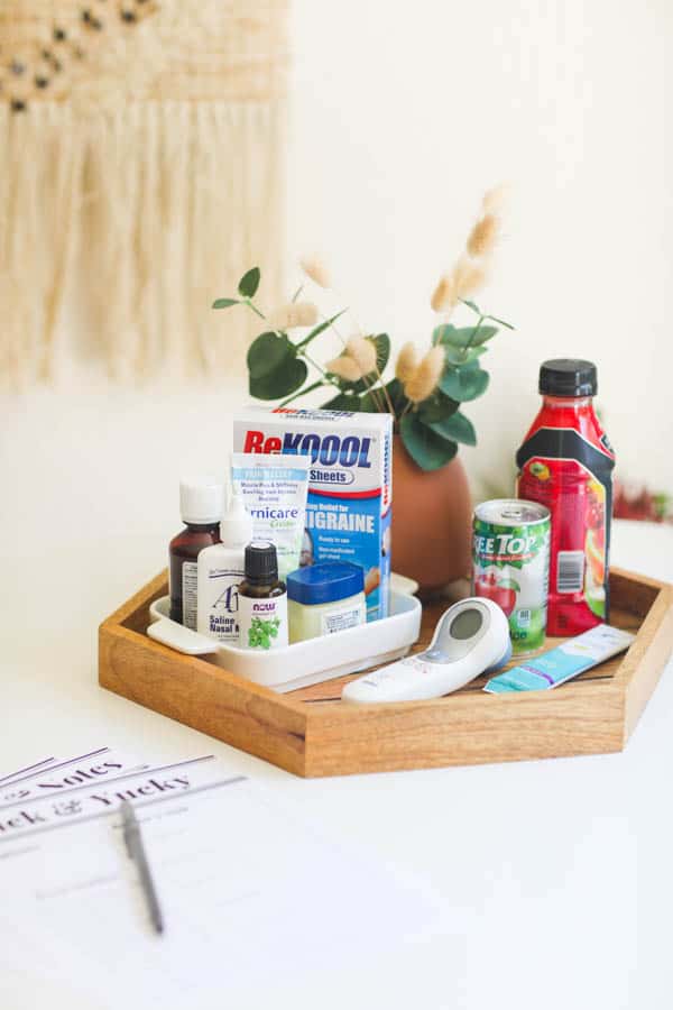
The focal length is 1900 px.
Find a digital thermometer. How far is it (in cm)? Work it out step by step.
Pixel: (444, 658)
Edges: (343, 700), (507, 622)
Apparent size = sqrt((507 - 343)**2 + (700 - 622)**2) = 182 px
Actual size ~ 11.3 cm
Depth = focal length * actual size / apparent size = 1900 * 11.3 / 182 = 118.0 cm
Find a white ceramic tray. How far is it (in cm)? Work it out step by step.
Pixel: (300, 654)
Edges: (151, 636), (416, 639)
Apparent size = sqrt((416 - 151)**2 + (639 - 636)**2) = 265 px
Actual size ~ 16.6 cm
Depth = focal length * actual size / apparent size = 1900 * 16.6 / 265 = 119.0 cm
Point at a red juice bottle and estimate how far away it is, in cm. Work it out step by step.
Pixel: (572, 493)
Edges: (563, 358), (579, 632)
Apparent size = sqrt((579 - 563)**2 + (632 - 358)**2) = 274 px
Actual size ~ 18.3 cm
Depth = focal length * actual size / apparent size = 1900 * 18.3 / 274 = 126.9 cm
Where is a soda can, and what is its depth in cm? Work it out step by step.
Pixel: (514, 566)
Edges: (504, 498), (527, 651)
Apparent size = sqrt((527 - 504)**2 + (651 - 498)**2) = 155 px
Actual size ~ 10.1 cm
Depth = focal length * actual size / apparent size = 1900 * 10.1 / 155 = 123.8 cm
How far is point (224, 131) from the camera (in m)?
1.56
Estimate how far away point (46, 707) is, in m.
1.19
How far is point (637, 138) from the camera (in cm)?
160.9
